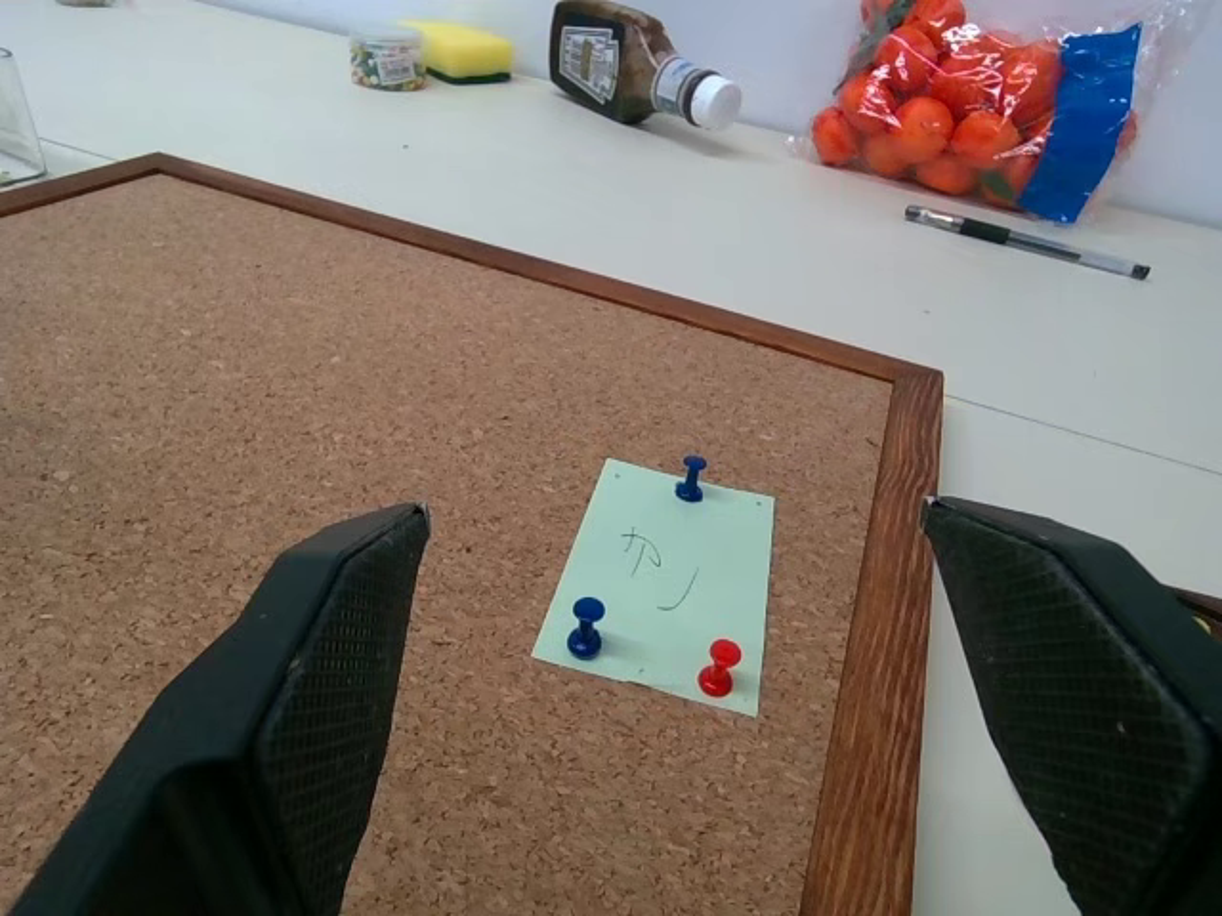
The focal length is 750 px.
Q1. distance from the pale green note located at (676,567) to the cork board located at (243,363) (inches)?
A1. 6.2 inches

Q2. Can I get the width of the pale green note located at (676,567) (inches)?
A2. 2.0 inches

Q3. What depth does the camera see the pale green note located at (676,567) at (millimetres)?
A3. 195 millimetres

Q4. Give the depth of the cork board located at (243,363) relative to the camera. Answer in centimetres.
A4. 24.5 centimetres

